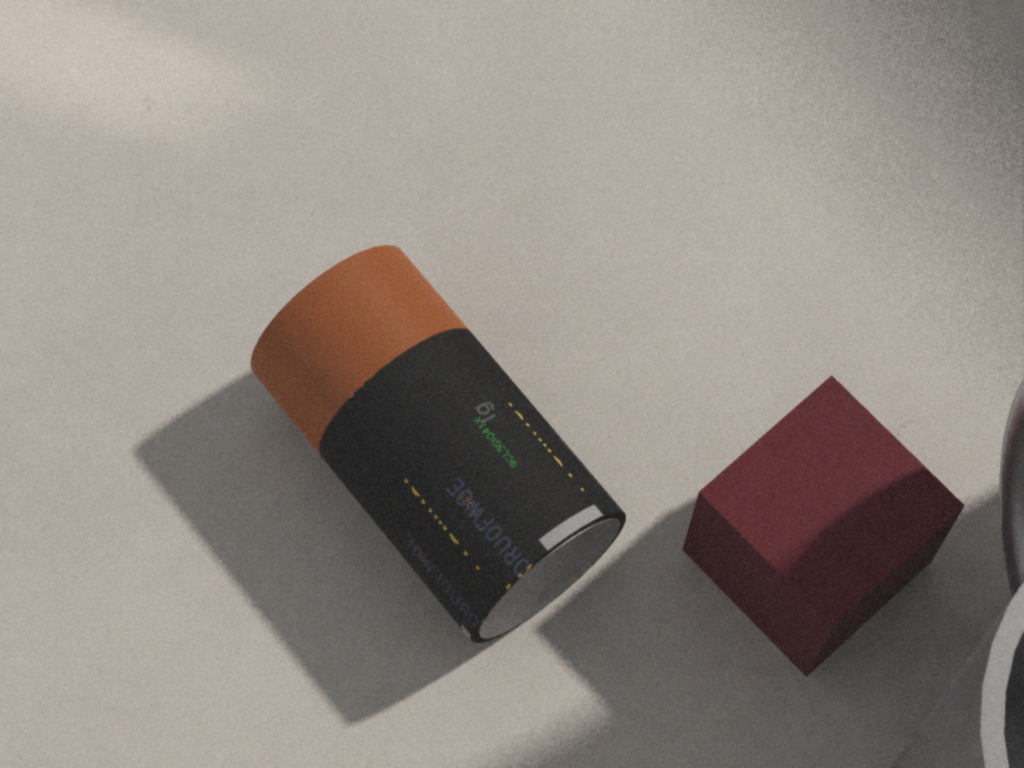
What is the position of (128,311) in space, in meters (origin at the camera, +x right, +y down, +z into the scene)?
(-0.068, -0.013, 0.450)

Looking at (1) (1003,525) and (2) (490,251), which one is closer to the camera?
(1) (1003,525)

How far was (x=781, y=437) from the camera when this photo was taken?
0.412m

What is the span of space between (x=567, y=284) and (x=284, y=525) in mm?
67

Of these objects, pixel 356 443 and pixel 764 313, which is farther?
pixel 764 313

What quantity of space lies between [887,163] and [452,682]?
12.6cm

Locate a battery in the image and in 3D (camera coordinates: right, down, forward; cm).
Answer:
(435,441), at (-1.2, 0.9, 40.8)

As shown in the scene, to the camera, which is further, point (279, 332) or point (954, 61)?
point (954, 61)

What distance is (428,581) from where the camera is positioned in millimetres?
414

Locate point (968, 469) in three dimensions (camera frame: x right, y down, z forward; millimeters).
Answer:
(80, 15, 443)

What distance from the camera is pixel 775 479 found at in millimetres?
409

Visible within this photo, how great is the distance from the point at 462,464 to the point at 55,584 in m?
0.077

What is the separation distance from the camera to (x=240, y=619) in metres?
0.429

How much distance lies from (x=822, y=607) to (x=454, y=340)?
0.074 meters

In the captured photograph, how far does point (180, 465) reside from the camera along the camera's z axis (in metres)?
0.439

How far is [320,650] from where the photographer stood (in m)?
0.428

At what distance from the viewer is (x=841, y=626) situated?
1.342ft

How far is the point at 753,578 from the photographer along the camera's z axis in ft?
1.362
